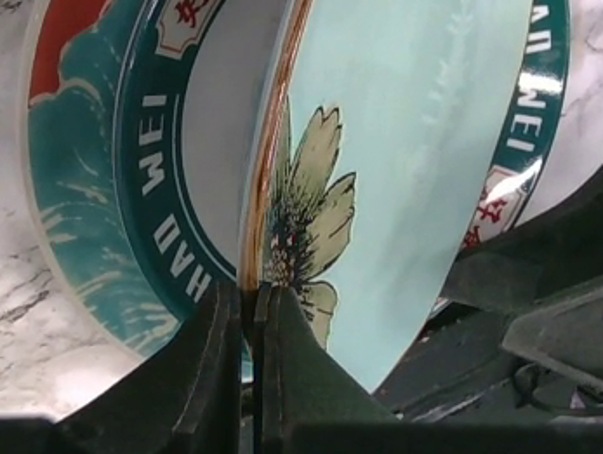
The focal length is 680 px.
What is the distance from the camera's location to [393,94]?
8.08 inches

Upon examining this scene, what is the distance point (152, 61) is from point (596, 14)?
0.26m

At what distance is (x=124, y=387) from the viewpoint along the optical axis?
88 mm

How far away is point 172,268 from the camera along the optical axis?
0.785 ft

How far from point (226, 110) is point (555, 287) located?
173 millimetres

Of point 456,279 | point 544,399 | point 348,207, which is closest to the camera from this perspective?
point 348,207

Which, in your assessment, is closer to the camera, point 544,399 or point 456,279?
point 456,279

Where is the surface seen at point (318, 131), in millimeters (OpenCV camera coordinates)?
(4, -25, 176)

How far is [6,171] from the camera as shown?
0.21 meters

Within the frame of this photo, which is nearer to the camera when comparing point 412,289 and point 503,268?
point 412,289

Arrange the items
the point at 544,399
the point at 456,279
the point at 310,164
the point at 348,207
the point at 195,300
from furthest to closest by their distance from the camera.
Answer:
the point at 544,399 > the point at 456,279 > the point at 195,300 > the point at 348,207 > the point at 310,164

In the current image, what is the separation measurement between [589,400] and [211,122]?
0.41 m

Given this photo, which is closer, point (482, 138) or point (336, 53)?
point (336, 53)

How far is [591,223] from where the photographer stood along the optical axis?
1.005ft

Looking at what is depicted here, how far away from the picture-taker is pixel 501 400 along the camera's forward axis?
17.50 inches

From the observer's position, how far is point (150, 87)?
212 millimetres

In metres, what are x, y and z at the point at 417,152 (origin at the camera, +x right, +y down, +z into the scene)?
(0.039, -0.025, 0.230)

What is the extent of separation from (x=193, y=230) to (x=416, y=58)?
0.320ft

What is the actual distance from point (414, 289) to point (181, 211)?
92 mm

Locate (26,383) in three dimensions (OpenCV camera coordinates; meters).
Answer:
(-0.102, 0.058, 0.249)

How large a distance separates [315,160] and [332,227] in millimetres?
26

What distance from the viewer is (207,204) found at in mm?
246

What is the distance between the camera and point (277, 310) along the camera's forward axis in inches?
4.85
